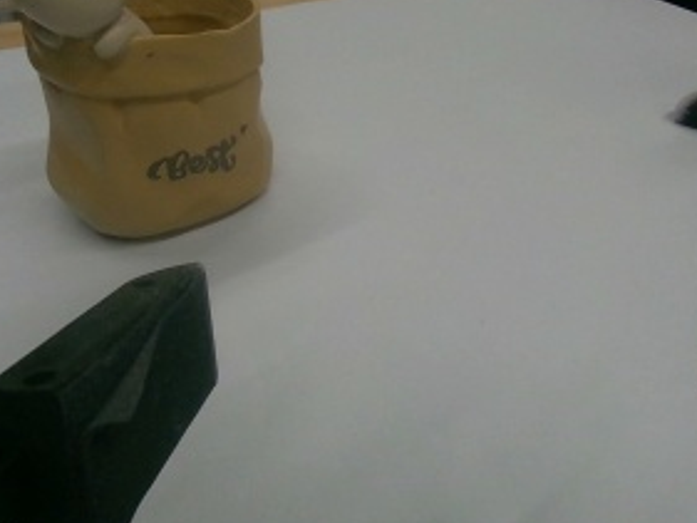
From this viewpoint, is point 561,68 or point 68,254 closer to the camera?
point 68,254

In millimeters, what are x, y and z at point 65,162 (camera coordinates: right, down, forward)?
(-99, -35, 202)

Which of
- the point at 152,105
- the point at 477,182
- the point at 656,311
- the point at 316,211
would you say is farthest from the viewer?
the point at 477,182

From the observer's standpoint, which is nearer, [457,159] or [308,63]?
[457,159]

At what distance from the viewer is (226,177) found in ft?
0.709

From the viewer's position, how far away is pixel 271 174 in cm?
24.4

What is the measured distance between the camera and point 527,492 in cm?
14.9

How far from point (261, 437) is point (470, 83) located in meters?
0.270

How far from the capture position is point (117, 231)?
0.210 metres

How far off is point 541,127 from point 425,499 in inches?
9.24

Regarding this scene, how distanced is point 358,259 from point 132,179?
8.6 centimetres

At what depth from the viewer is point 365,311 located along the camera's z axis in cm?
19.7

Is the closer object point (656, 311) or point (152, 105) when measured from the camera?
point (152, 105)

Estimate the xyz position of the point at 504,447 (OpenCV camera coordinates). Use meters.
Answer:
(0.048, 0.057, 0.159)

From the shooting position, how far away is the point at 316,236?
8.86 inches

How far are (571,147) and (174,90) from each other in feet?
0.700

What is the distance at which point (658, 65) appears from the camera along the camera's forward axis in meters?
0.393

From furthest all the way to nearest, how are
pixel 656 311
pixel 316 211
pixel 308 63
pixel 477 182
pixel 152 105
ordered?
pixel 308 63, pixel 477 182, pixel 316 211, pixel 656 311, pixel 152 105

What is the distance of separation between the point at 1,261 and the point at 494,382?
18.0 cm

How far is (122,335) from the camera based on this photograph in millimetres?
70

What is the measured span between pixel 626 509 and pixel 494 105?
0.245 m

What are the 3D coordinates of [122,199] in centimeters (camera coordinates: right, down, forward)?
(-7.9, -2.2, 20.1)

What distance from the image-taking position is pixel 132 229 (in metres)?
0.210
